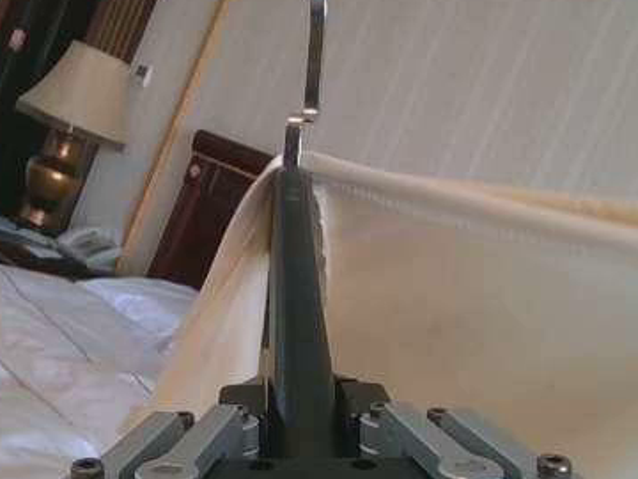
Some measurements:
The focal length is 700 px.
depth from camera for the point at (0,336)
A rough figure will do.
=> 1.3 m
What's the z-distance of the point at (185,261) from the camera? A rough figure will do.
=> 2.5 m
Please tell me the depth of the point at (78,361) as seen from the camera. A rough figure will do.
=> 1.3 m
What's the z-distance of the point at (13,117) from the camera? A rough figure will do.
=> 3.5 m
